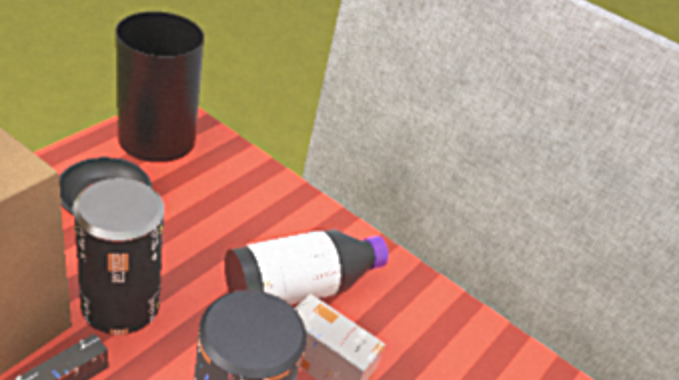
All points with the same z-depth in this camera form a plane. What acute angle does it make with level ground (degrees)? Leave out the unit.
50
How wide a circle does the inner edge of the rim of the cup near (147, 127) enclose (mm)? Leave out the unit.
83
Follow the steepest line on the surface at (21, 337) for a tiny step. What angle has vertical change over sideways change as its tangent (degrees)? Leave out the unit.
90
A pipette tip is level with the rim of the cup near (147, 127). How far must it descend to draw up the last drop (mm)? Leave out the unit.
127
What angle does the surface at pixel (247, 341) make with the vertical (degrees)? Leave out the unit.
90
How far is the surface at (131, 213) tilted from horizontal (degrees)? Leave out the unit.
0
